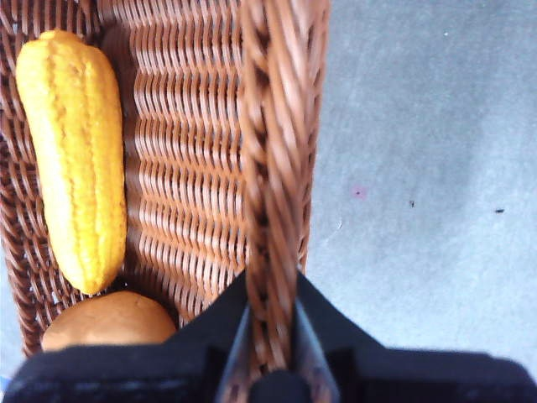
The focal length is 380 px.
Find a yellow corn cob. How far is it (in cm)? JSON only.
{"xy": [65, 80], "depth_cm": 17.9}
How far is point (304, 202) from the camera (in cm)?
11.7
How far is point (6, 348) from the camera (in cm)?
40.2
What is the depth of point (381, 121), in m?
0.265
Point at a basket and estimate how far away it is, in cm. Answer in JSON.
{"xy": [221, 75], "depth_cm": 16.7}
